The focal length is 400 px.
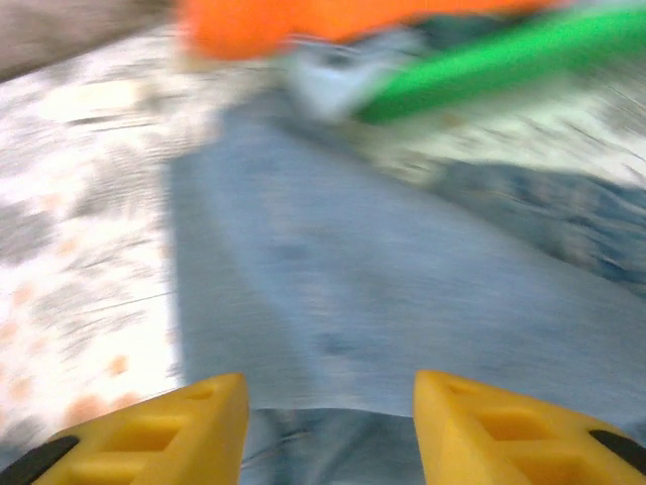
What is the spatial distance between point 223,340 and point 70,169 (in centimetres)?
26.4

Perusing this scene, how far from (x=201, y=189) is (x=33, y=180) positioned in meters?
0.209

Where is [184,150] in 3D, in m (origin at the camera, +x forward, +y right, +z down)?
(0.378, -0.137, -0.089)

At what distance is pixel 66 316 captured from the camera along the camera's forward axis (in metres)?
0.360

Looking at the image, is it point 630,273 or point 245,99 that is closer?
point 630,273

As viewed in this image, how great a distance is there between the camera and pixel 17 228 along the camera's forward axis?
40.3 cm

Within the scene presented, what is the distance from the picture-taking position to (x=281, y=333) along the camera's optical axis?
281mm

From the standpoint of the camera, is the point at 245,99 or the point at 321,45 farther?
the point at 245,99

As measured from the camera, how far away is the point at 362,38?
0.223 meters

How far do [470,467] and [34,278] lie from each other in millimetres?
443

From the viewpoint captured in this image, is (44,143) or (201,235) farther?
(44,143)

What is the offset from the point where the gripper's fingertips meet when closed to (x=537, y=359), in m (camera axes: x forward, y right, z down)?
(0.128, 0.119, 0.031)

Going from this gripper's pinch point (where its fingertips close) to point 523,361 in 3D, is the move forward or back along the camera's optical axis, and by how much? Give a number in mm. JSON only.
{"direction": "forward", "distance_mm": 130}

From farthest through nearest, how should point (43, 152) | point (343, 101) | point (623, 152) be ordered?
point (43, 152) > point (623, 152) > point (343, 101)

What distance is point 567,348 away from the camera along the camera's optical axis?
220mm

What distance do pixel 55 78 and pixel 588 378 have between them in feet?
1.899

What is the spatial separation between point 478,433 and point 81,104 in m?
0.438

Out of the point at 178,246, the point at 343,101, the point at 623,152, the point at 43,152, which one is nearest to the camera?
the point at 343,101

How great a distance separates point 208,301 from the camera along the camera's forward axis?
32.0cm

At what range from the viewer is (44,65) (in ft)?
1.539

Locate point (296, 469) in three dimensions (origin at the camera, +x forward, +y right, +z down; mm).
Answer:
(258, -20, 150)

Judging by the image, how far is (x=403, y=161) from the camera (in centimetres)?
32.2

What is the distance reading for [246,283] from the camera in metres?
0.306

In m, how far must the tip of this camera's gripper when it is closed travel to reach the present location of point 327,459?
0.193

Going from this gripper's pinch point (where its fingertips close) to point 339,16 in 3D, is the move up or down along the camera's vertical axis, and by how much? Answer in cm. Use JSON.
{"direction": "up", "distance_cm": 15.7}

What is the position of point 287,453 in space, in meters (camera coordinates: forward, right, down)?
(0.263, -0.026, 0.142)

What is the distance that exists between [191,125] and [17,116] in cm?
23.4
